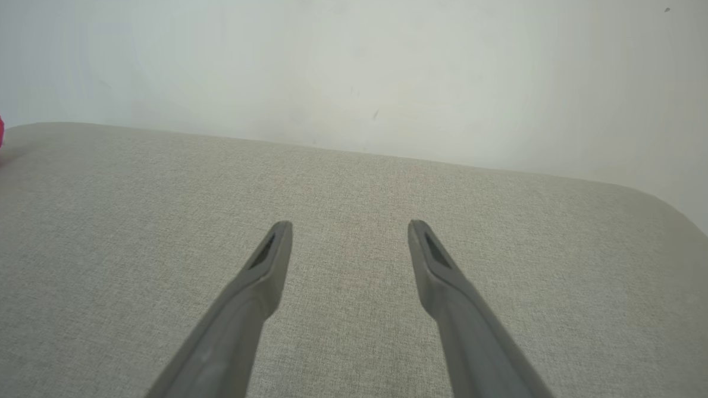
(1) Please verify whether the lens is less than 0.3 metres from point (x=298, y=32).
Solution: No.
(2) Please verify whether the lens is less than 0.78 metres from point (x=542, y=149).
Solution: Yes.
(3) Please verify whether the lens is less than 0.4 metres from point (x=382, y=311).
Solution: Yes.
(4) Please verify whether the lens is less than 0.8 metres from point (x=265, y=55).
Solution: Yes.
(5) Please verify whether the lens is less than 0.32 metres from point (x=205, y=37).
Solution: No.
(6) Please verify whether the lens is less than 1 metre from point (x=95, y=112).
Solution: Yes.
